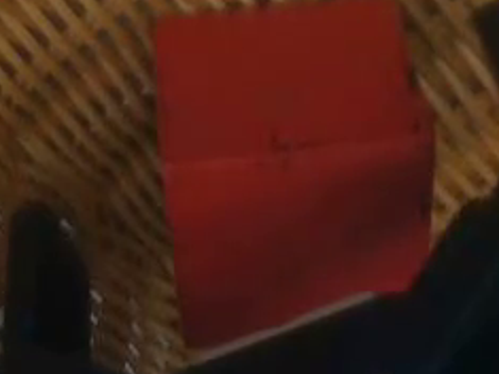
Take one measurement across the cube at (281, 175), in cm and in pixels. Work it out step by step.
Physical size ~ 4.9 cm
Opposite edges: (164, 189), (434, 157)
Size in pixels = sqrt((434 - 164)**2 + (189 - 157)**2) = 272 px
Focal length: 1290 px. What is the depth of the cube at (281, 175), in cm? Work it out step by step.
Distance = focal length * physical size / size in pixels = 1290 * 4.9 / 272 = 23.2 cm
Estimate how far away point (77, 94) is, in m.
0.287
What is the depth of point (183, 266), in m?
0.253
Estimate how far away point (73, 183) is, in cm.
30.4
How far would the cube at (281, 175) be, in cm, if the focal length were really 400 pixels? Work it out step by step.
Distance = focal length * physical size / size in pixels = 400 * 4.9 / 272 = 7.2 cm
